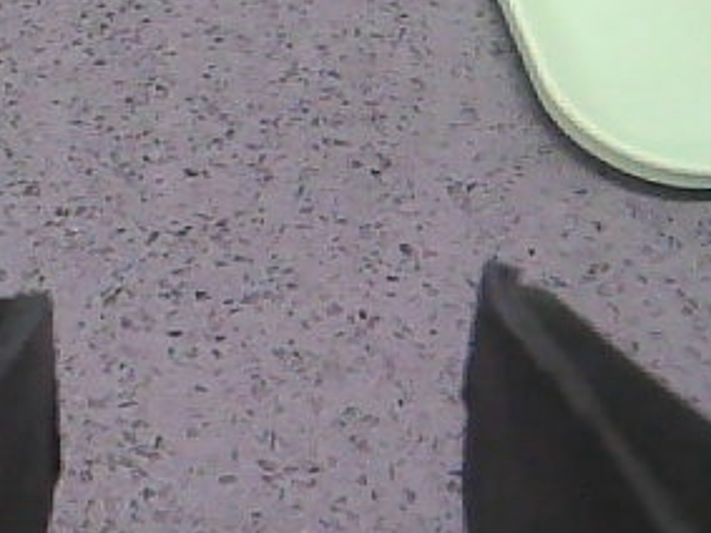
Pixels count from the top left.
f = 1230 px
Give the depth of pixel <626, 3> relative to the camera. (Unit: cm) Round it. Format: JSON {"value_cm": 34}
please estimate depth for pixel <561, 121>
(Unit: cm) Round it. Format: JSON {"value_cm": 30}
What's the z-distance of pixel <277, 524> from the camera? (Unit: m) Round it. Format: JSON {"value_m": 0.24}
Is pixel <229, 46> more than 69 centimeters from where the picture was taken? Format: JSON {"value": false}
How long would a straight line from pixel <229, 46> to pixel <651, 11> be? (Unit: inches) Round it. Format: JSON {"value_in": 5}
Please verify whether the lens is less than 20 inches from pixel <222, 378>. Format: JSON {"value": true}
